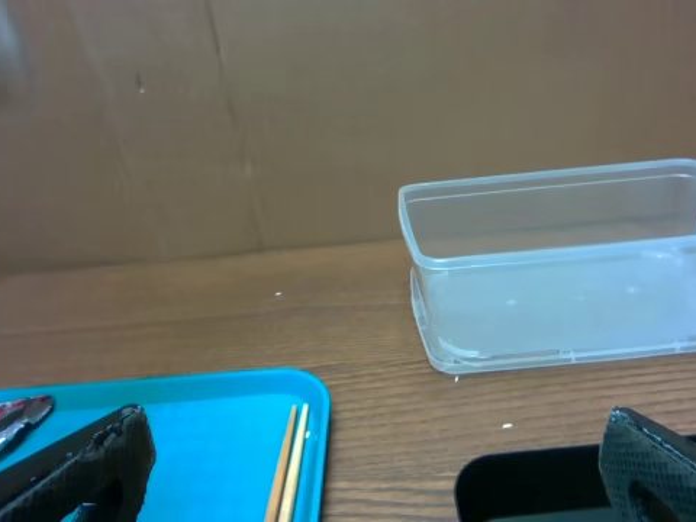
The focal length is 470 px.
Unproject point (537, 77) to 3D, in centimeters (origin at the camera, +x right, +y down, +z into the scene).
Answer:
(21.6, -20.9, 52.1)

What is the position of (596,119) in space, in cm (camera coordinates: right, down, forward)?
(29.6, -16.9, 54.1)

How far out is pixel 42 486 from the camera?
6.8 centimetres

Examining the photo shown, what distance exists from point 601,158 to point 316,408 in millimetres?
463

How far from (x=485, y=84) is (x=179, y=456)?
0.48 metres

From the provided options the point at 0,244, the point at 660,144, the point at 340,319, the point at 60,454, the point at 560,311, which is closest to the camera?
the point at 60,454

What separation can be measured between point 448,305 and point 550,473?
13.4cm

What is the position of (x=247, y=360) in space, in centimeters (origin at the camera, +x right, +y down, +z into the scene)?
(-9.0, 9.0, 43.2)

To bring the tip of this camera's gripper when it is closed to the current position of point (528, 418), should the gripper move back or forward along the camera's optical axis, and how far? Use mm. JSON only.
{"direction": "forward", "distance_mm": 230}

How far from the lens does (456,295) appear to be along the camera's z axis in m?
0.34

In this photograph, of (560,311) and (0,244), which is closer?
(560,311)

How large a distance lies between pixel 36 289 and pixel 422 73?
55.9 cm

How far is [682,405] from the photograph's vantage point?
1.036 ft

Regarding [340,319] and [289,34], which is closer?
[340,319]

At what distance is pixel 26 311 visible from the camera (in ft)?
1.90

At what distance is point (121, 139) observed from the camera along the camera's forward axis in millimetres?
583

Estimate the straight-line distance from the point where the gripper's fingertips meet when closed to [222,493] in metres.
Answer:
0.25

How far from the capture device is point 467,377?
37.2 cm

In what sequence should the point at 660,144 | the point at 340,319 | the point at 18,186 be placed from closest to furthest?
the point at 340,319 → the point at 660,144 → the point at 18,186

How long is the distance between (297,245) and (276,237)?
31mm

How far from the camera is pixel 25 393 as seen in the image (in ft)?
1.32

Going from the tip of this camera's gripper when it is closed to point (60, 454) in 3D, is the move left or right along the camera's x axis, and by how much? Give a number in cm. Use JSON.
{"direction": "left", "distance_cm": 4.9}

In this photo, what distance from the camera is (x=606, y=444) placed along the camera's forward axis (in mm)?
90

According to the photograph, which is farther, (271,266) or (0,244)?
(0,244)

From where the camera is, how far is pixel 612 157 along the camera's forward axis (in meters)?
0.56

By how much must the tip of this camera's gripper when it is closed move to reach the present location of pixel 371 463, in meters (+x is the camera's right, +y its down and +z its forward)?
(0.011, 0.100, 0.217)

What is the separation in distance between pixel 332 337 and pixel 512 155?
0.32m
